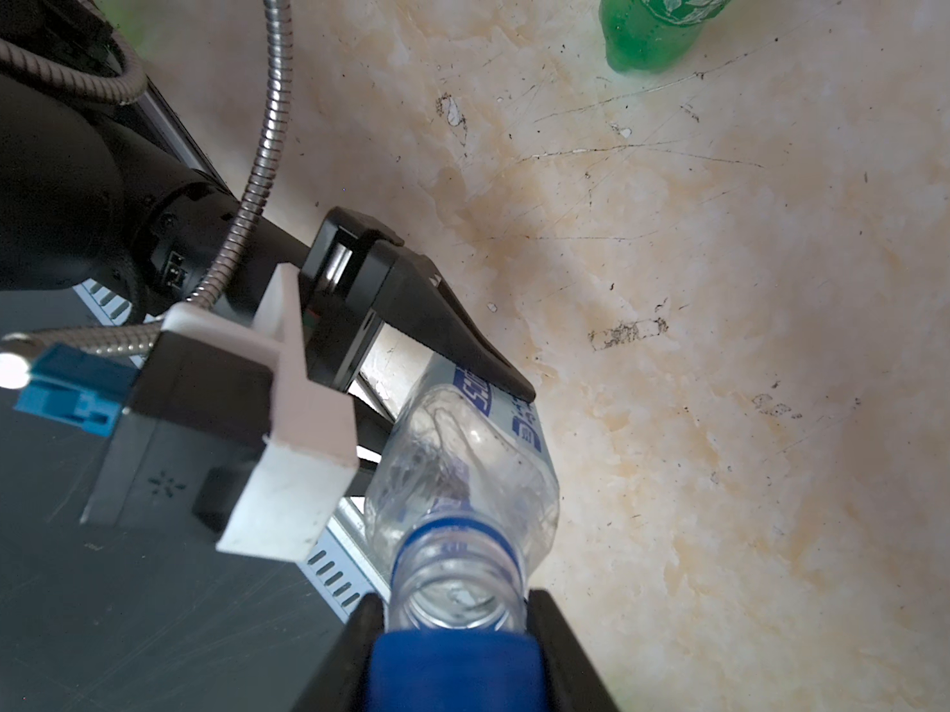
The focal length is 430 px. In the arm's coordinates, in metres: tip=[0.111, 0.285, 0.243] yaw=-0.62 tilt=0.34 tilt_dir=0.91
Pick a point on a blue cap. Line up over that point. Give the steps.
Blue cap: at (455, 684)
Spot straight below the gripper: (459, 623)
Gap right in the image ~ -0.001 m
Gap up in the image ~ 0.012 m, after correcting for the viewing angle (in raw pixels, the point is below the landing spot)
Image right, in the arm's axes = (cos(yaw), sin(yaw)) = (cos(-0.62), sin(-0.62)) = (0.814, -0.581)
Image up, in the arm's axes = (-sin(yaw), cos(yaw)) = (0.581, 0.814)
Move = gap right * image right + gap up * image up = -0.001 * (0.814, -0.581) + 0.012 * (0.581, 0.814) = (0.006, 0.010) m
Target = tip + move = (0.111, 0.285) + (0.006, 0.010) = (0.117, 0.295) m
Distance to move = sqrt(0.006**2 + 0.010**2) = 0.012 m
Lined up before moving (within 0.02 m)? 0.012 < 0.02, so yes
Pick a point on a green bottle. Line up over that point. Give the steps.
Green bottle: at (652, 30)
Spot straight below the gripper: (459, 623)
Gap right in the image ~ 0.107 m
Gap up in the image ~ 0.210 m
Image right, in the arm's axes = (cos(yaw), sin(yaw)) = (cos(-0.62), sin(-0.62)) = (0.814, -0.581)
Image up, in the arm's axes = (-sin(yaw), cos(yaw)) = (0.581, 0.814)
Move = gap right * image right + gap up * image up = 0.107 * (0.814, -0.581) + 0.210 * (0.581, 0.814) = (0.209, 0.109) m
Target = tip + move = (0.111, 0.285) + (0.209, 0.109) = (0.320, 0.394) m
Distance to move = sqrt(0.209**2 + 0.109**2) = 0.236 m
Lined up before moving (within 0.02 m)? 0.236 >= 0.02, so no
